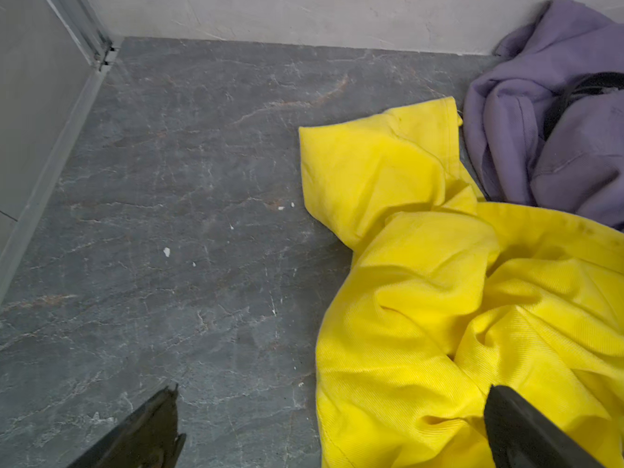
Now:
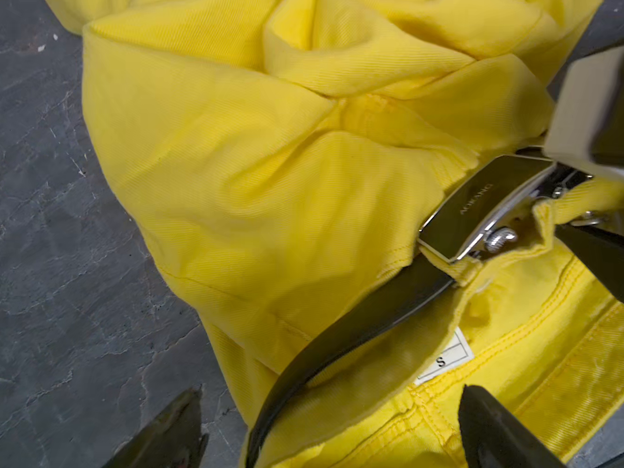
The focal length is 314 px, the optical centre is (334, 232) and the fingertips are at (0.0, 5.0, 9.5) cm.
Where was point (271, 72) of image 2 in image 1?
[461, 365]
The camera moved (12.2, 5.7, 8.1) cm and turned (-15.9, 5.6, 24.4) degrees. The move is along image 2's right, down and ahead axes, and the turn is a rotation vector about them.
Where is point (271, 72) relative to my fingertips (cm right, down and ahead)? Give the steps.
Match in image 1: (461, 365)
Lens distortion: small
Corrected for the turn = (461, 365) rotated by (15.9, -5.6, -24.4) degrees = (444, 219)
Shift in x = 444 - 271 = 173 px
Pixels from centre = 444 - 334 = 110 px
Depth = (focal length * move right - pixels from centre * move ahead) / shift = (314 * 12.2 - 110 * 8.1) / 173 = (3830.8 - 891) / 173 = 2939.8 / 173 = 17.0 cm
Right of the camera ~ -3.4 cm
Down from the camera ~ -8.1 cm
From the fingertips = (right, down, depth) - fingertips = (-3.4, -8.1, 17.0) - (0.0, 5.0, 9.5) = (-3.4, -13.1, 7.5) cm
Between the fingers? no
